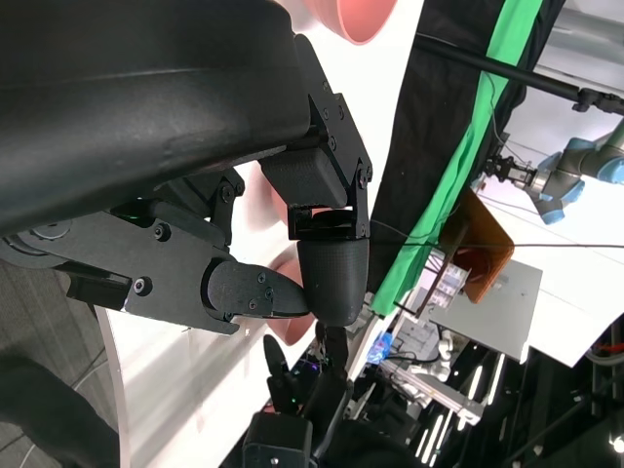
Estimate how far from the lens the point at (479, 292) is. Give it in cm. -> Roughly 117.2 centimetres
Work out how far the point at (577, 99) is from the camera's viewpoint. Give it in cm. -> Roughly 67.4 centimetres
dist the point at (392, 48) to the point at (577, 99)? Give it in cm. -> Roughly 39.9 centimetres
